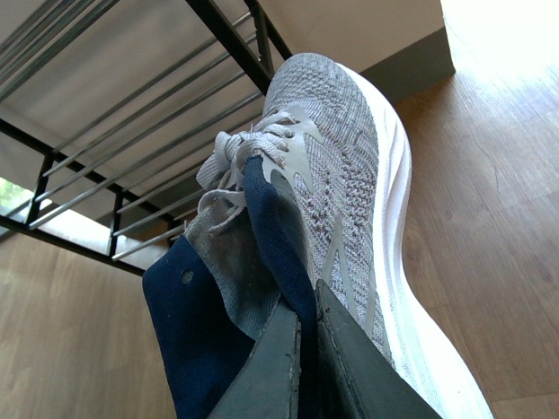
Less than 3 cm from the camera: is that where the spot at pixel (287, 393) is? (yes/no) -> no
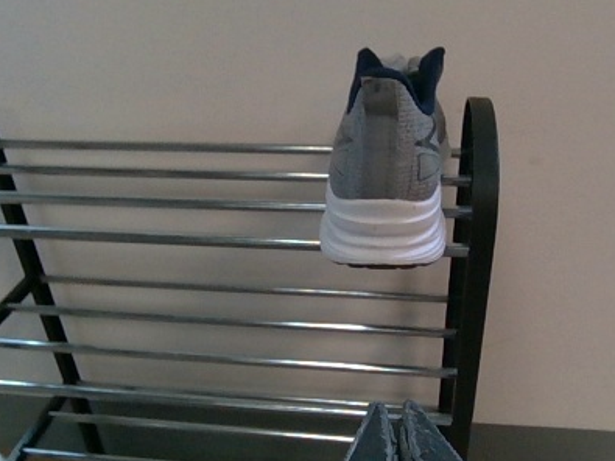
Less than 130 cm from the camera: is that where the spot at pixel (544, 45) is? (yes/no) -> yes
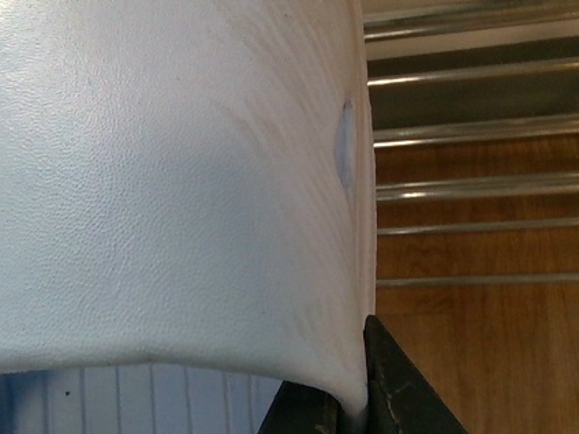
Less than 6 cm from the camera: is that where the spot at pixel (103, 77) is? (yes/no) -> no
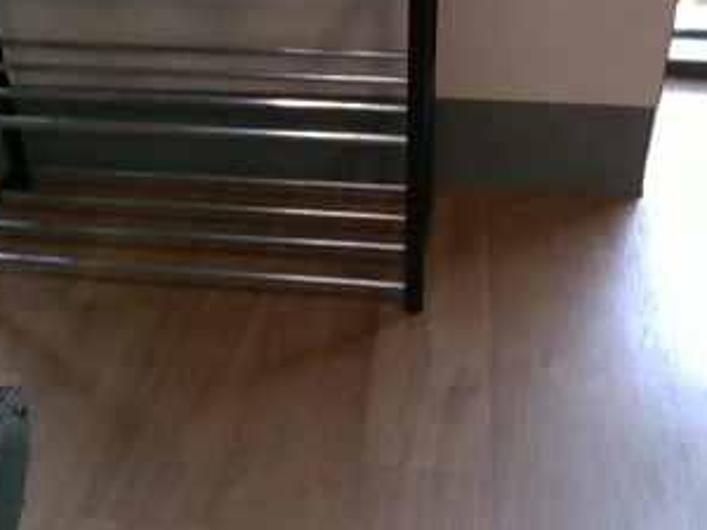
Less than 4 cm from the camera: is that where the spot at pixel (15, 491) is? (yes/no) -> no
